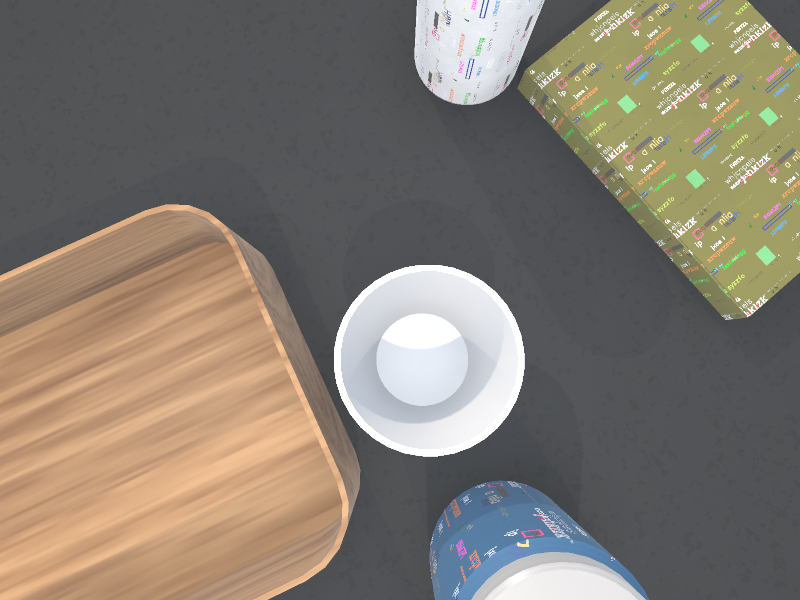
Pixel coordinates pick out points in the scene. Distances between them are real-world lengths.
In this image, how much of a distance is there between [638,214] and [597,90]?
7.8 cm

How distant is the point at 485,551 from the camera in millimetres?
232

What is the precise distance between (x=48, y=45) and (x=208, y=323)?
0.211m

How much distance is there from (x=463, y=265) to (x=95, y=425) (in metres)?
0.241

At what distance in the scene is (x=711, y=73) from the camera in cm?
33.9

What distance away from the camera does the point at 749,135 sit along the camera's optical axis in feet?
1.099

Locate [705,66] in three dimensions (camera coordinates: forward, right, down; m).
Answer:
(0.340, 0.183, -0.140)

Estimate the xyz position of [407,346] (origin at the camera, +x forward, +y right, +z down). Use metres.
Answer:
(0.341, 0.005, 0.028)

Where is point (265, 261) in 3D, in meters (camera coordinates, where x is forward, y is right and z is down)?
(0.338, -0.080, -0.023)

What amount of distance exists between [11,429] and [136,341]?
8.9cm

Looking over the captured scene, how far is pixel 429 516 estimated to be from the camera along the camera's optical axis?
13.16 inches

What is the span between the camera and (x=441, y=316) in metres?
0.340

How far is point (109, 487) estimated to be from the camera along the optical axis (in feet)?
1.092

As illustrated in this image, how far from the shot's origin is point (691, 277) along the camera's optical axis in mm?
345

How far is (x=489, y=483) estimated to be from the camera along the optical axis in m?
0.326

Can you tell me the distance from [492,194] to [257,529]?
0.246 meters

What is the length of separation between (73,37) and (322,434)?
30.8 centimetres

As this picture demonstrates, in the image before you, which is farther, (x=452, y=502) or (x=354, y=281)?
(x=354, y=281)

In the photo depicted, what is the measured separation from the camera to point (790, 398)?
342 mm
